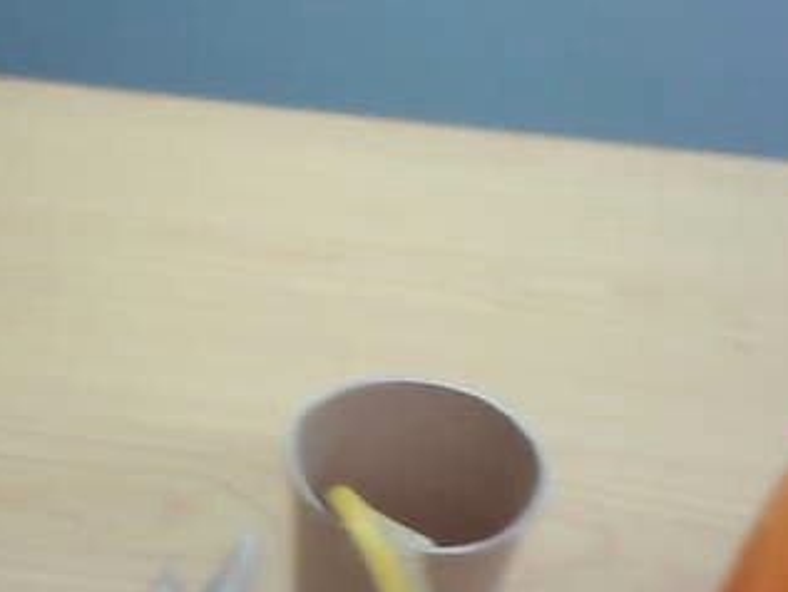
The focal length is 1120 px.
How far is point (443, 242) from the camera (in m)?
0.624
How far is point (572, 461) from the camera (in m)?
0.470
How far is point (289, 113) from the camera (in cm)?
76.0
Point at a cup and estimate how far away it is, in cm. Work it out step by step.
Location: (433, 456)
Endpoints: (297, 564), (508, 559)
Apparent size = √((508 - 297)² + (564 - 559)²) = 211 px
True size ≈ 6.2 cm
Depth = focal length · true size / apparent size = 1120 · 6.2 / 211 = 32.9 cm
